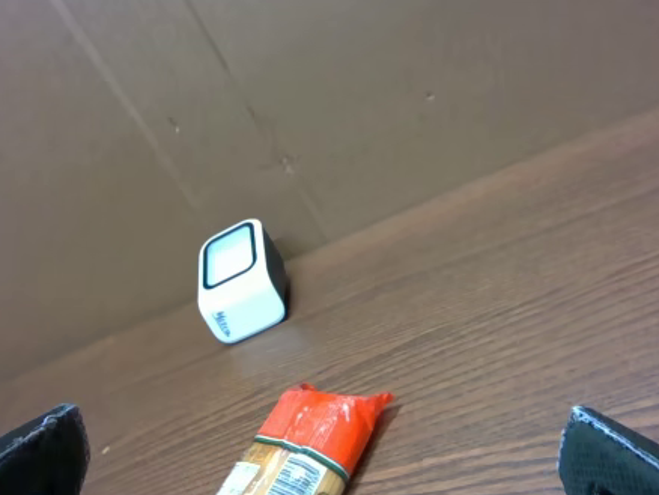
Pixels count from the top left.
Input: Which way to the orange-ended packet at (285, 483) from the tool tip, left or right?
(1) right
(2) left
Output: 2
Input: How far away along the pointing direction is the orange-ended packet at (285, 483) from the gripper fingertips?
(1) 8.5cm
(2) 13.9cm
Output: 2
